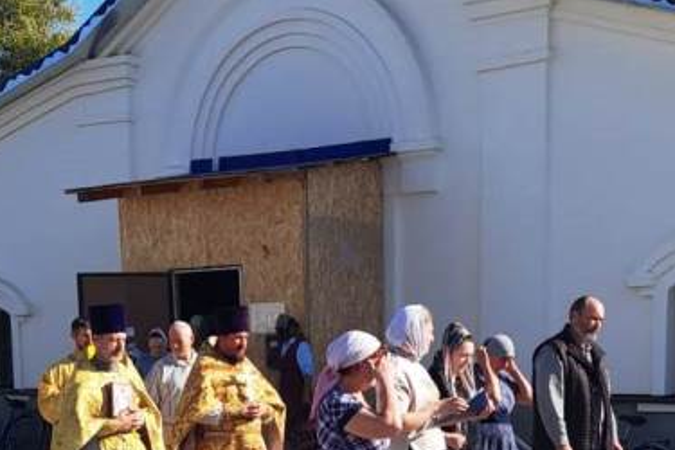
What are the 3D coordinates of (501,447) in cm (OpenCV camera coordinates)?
(109, 147, 720)

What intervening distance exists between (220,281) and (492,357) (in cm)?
587

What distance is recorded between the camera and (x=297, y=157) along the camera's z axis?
1352 cm

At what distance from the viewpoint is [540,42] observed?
37.9ft

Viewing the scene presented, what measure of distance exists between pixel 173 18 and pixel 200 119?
4.79 ft

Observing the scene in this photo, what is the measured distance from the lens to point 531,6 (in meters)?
11.6

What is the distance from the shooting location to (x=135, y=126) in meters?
15.3

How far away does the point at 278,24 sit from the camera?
13963mm

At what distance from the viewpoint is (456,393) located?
6.89 m

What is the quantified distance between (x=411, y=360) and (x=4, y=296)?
11.8 m

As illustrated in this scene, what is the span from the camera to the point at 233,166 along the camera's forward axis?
560 inches

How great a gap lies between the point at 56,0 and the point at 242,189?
21044 millimetres

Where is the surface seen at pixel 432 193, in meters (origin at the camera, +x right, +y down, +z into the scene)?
(1.07, -0.35, 12.33)

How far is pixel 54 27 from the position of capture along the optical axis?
3116 cm

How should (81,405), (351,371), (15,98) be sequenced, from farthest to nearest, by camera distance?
(15,98) > (81,405) > (351,371)

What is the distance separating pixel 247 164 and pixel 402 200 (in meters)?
2.44

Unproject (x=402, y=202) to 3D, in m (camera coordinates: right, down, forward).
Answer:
(0.74, -0.25, 12.56)

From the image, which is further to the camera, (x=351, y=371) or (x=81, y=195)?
(x=81, y=195)

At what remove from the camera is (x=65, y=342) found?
1572 centimetres

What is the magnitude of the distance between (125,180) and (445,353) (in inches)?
364

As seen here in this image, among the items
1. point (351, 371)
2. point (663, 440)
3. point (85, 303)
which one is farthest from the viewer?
point (85, 303)

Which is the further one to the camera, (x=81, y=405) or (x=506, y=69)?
(x=506, y=69)

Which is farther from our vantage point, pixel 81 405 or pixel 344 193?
pixel 344 193
